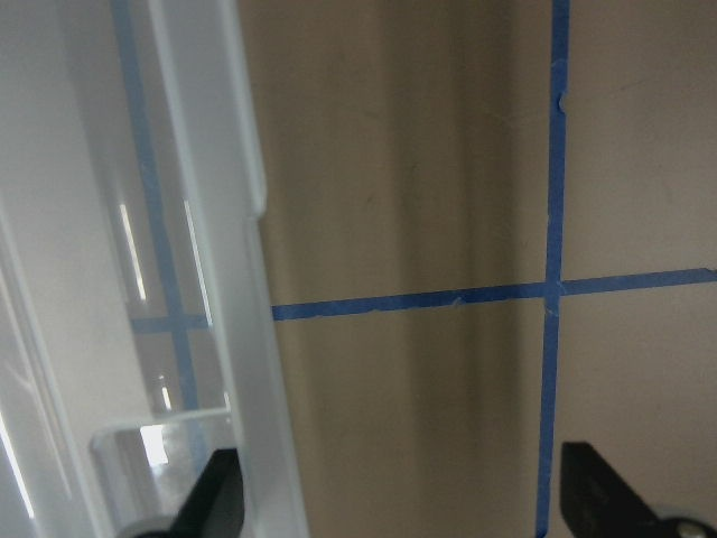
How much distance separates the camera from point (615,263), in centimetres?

33.3

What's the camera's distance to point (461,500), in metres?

0.375

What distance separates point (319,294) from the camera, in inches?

12.8

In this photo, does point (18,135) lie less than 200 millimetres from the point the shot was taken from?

no

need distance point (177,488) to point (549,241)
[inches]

11.6

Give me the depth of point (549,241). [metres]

0.325

